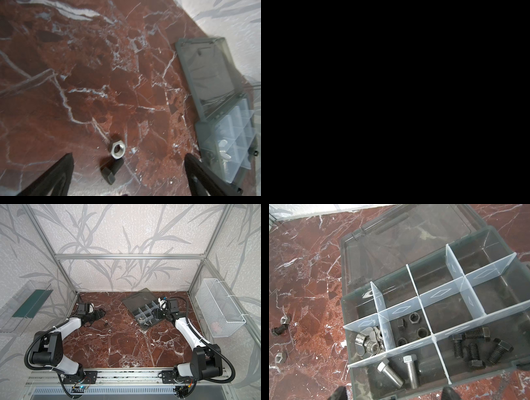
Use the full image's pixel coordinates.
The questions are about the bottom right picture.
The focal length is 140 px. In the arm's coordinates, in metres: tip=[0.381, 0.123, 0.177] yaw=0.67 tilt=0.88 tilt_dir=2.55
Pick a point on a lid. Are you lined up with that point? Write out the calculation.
Lid: at (405, 235)
Where the gripper would land if lowered vertically: (424, 378)
Offset right in the image ≈ -0.018 m
Offset up in the image ≈ 0.298 m
Image right, in the arm's axes = (cos(yaw), sin(yaw)) = (cos(0.67), sin(0.67)) = (0.784, 0.621)
Image up, in the arm's axes = (-sin(yaw), cos(yaw)) = (-0.621, 0.784)
Move = offset right × image right + offset up × image up = -0.018 × (0.784, 0.621) + 0.298 × (-0.621, 0.784) = (-0.199, 0.222) m
New position = tip + move = (0.381, 0.123) + (-0.199, 0.222) = (0.182, 0.345) m
Length of the move = √((-0.199)² + 0.222²) = 0.298 m
Lined up (within 0.02 m)? 0.298 ≥ 0.02, so no
